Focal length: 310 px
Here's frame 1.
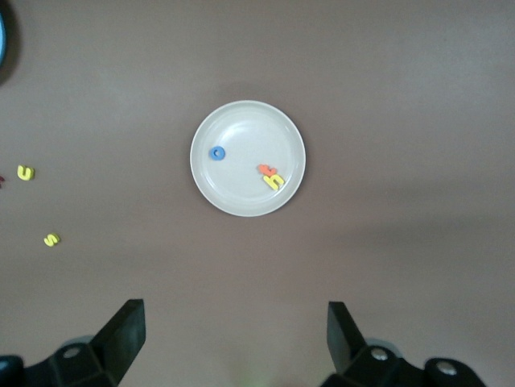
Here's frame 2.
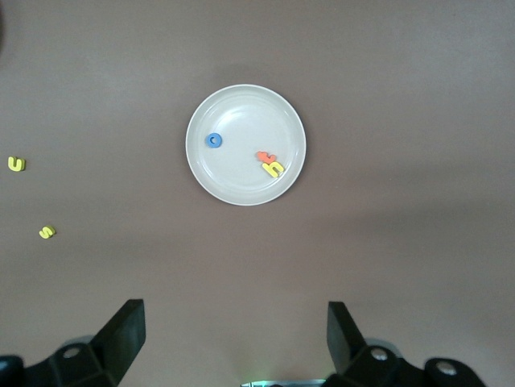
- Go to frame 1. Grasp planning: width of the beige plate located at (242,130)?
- roughly 19.8 centimeters
